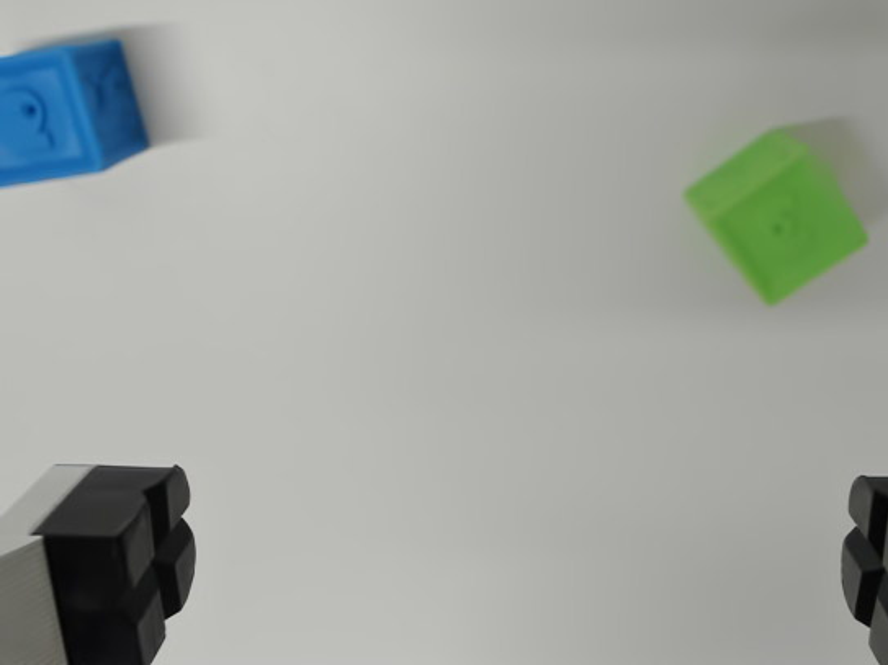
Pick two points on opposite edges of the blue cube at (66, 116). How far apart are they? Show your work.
True span ≈ 5.3 cm
Edges: (54, 46), (77, 175)
Apparent span = √((77 − 54)² + (175 − 46)²) = 131 px
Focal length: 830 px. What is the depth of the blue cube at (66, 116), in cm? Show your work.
Depth = focal length × true span ÷ apparent span = 830 × 5.3 ÷ 131 = 33.6 cm
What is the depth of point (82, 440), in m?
0.454
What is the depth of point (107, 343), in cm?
43.6
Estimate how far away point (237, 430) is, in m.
0.454
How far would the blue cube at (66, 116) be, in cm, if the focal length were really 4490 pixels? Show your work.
Depth = focal length × true span ÷ apparent span = 4490 × 5.3 ÷ 131 = 181.7 cm
